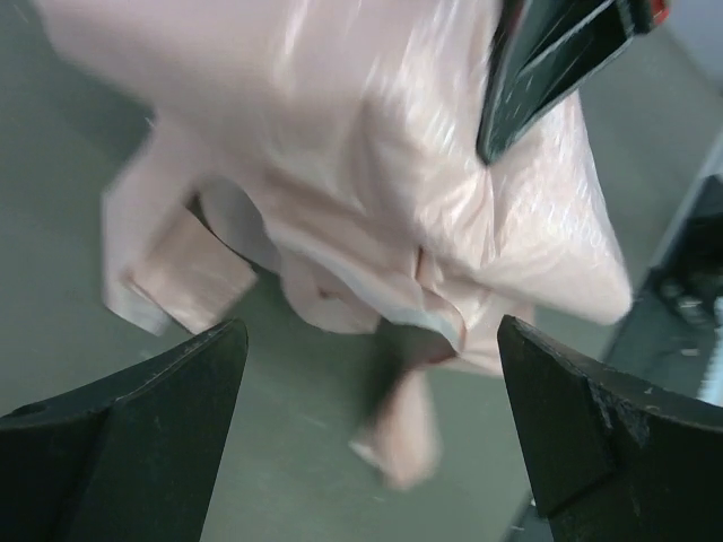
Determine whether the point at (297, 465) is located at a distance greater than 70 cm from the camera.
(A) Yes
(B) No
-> (B)
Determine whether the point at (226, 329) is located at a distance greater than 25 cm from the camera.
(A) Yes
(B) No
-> (B)
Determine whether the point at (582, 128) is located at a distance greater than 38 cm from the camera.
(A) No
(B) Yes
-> (A)
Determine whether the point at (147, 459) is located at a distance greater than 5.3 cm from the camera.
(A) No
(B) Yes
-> (B)
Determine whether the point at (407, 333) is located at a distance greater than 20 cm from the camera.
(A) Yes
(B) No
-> (A)
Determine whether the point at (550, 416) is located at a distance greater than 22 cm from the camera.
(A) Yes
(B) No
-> (B)
